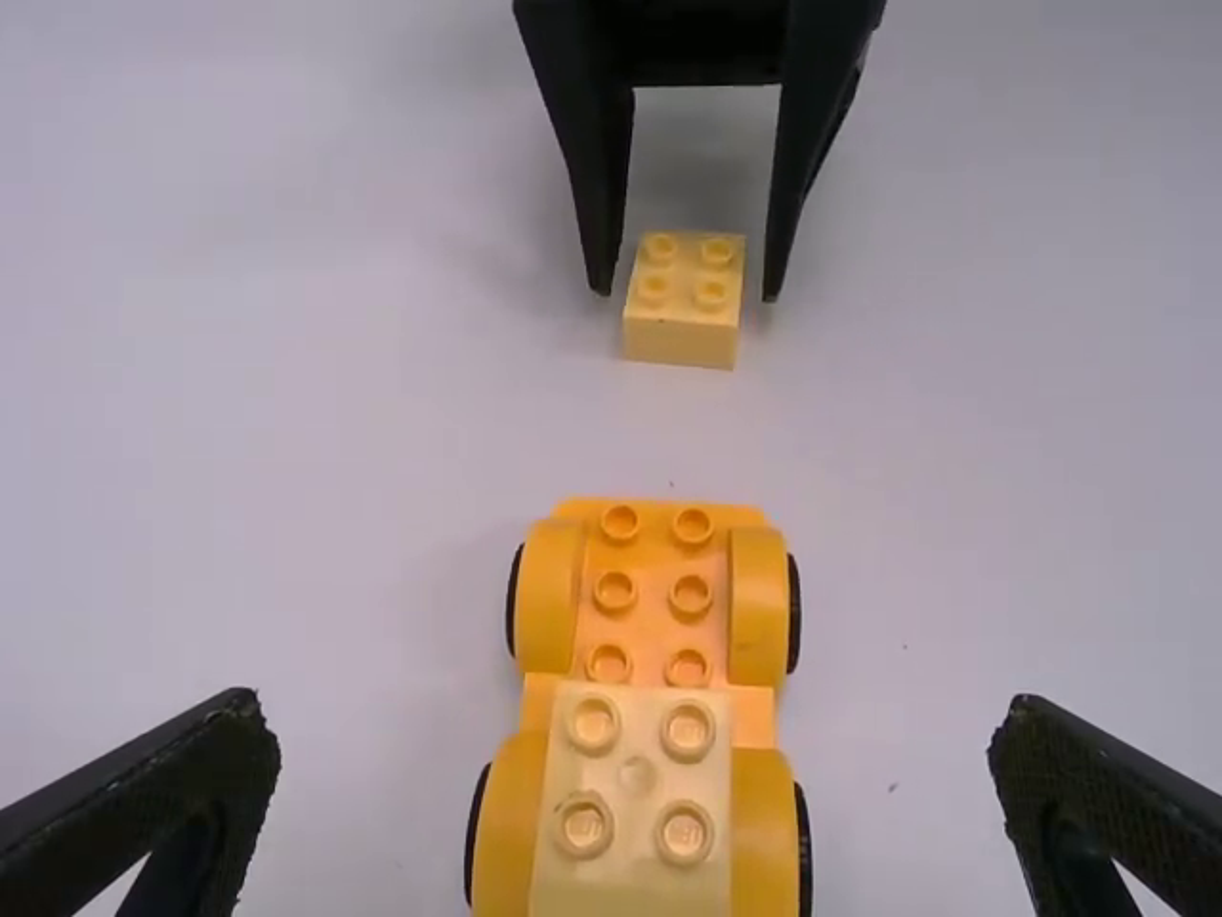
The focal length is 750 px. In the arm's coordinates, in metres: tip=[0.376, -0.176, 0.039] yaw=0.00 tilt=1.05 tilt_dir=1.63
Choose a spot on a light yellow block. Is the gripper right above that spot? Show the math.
Light yellow block: at (684, 295)
Spot straight below the gripper: (655, 787)
Error right in the image: about 0.010 m
Error up in the image: about 0.133 m
Image right, in the arm's axes = (cos(yaw), sin(yaw)) = (cos(0.00), sin(0.00)) = (1.000, 0.000)
Image up, in the arm's axes = (-sin(yaw), cos(yaw)) = (0.000, 1.000)
Move = error right * image right + error up * image up = 0.010 * (1.000, 0.000) + 0.133 * (0.000, 1.000) = (0.010, 0.133) m
New position = tip + move = (0.376, -0.176) + (0.010, 0.133) = (0.386, -0.043) m
Length of the move = sqrt(0.010^2 + 0.133^2) = 0.133 m
Lined up (within 0.02 m)? 0.133 >= 0.02, so no
